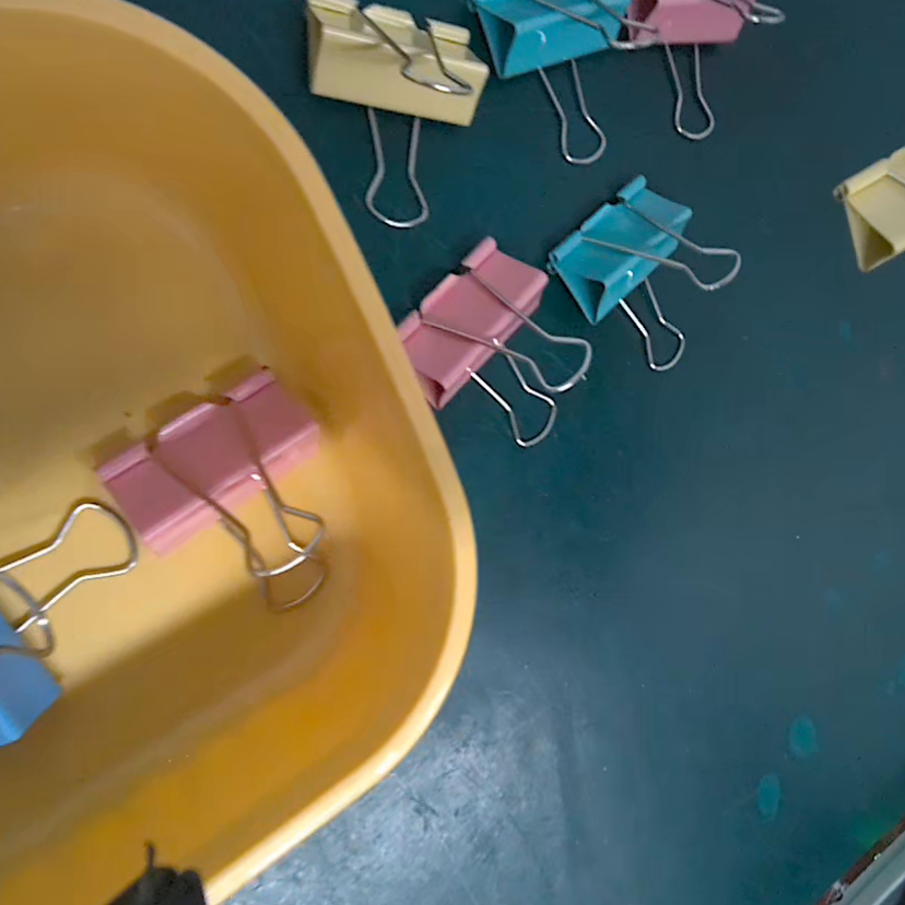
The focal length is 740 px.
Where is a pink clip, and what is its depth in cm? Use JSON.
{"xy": [238, 435], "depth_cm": 19.2}
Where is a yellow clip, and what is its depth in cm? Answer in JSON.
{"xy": [894, 216], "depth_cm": 19.5}
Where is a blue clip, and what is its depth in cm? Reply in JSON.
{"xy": [552, 16], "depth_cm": 23.9}
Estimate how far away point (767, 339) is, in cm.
30.6
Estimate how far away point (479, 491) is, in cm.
24.3
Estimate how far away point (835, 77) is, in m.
0.325
